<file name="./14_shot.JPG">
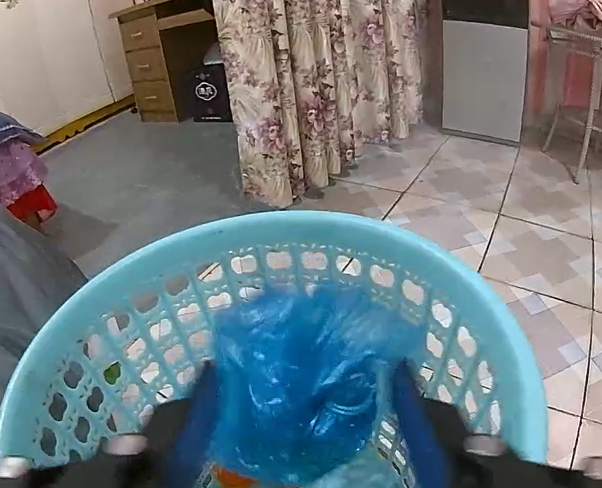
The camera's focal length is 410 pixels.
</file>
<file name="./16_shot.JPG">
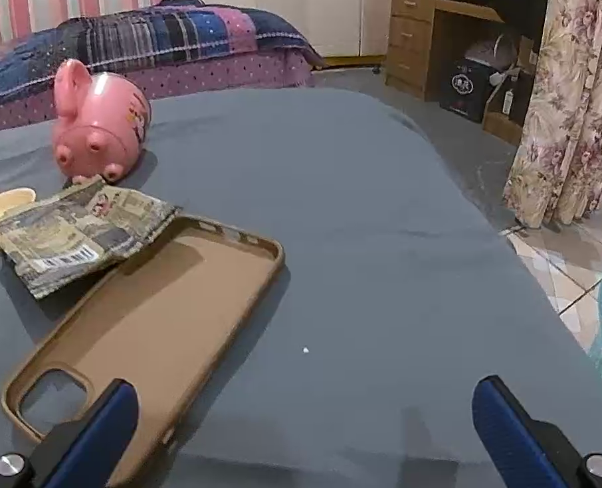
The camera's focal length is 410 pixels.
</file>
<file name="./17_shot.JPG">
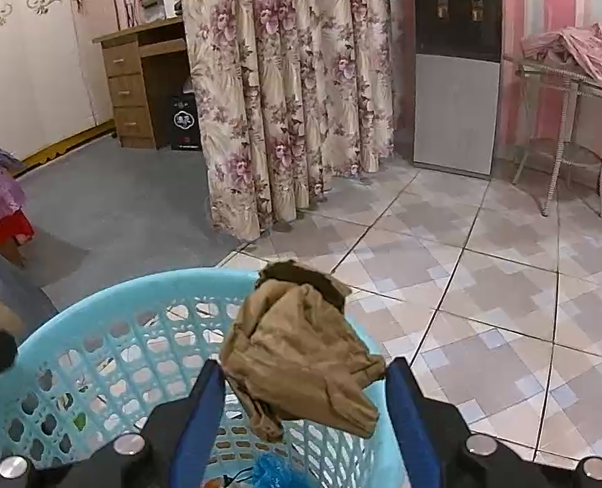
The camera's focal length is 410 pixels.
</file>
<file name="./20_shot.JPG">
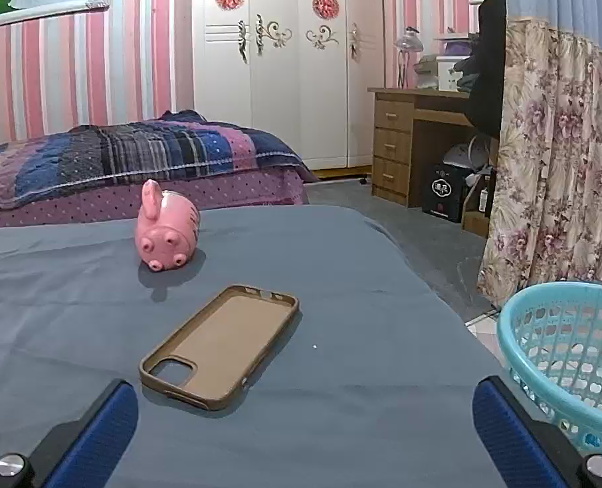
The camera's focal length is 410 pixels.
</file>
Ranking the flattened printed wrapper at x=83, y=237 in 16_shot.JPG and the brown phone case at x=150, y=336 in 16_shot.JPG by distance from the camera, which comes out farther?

flattened printed wrapper

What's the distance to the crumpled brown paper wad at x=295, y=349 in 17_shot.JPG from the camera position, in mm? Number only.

106

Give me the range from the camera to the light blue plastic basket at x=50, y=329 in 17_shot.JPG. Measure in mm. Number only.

242

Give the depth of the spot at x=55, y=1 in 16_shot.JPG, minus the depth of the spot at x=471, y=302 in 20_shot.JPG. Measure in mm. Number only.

769

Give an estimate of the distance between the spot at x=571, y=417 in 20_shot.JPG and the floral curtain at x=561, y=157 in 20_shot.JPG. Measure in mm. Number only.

1137

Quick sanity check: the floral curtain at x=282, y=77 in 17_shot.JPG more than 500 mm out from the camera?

yep

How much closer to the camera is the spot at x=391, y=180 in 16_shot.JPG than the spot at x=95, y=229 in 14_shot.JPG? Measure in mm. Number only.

1039

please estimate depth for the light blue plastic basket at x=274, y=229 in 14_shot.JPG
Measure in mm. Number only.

260

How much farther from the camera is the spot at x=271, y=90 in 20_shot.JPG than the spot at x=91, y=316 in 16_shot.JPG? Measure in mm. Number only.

2610

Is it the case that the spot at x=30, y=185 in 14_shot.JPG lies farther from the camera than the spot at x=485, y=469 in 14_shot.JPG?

yep

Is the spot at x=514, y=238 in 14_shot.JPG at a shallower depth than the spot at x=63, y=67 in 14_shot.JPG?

yep

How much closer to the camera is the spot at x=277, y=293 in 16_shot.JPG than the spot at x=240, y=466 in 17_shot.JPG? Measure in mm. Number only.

173

